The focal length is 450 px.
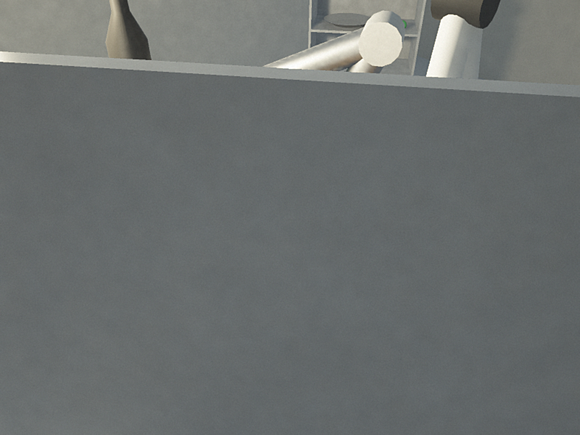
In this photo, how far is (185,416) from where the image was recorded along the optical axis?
1.897 feet

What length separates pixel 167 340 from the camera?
0.48 meters

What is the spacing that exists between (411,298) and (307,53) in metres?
0.85

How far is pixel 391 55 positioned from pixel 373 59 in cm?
4.1

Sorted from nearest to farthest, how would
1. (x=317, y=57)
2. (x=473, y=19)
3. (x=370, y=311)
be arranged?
(x=370, y=311)
(x=473, y=19)
(x=317, y=57)

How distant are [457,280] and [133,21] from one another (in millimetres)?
739

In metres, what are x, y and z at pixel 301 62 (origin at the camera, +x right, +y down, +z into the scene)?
(0.027, -0.373, 1.097)

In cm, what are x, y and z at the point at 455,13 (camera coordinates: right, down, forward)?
(22.8, -28.1, 62.6)

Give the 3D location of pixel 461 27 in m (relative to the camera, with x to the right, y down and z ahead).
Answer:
(0.238, -0.264, 0.632)

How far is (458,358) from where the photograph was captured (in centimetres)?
42.9

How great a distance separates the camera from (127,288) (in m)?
0.44

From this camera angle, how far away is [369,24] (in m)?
1.01

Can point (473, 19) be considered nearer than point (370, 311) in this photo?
No

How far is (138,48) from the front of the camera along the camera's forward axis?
0.83 metres

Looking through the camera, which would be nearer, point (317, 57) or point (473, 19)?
point (473, 19)

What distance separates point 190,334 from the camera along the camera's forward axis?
0.47m

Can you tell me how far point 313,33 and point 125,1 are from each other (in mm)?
1682

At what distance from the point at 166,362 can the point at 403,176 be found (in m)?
0.35

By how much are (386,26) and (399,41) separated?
0.144ft

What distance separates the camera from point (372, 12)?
2.36 meters

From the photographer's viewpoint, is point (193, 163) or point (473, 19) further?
point (473, 19)

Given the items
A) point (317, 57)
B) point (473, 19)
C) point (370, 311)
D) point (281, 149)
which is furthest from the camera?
point (317, 57)

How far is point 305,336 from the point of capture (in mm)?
444
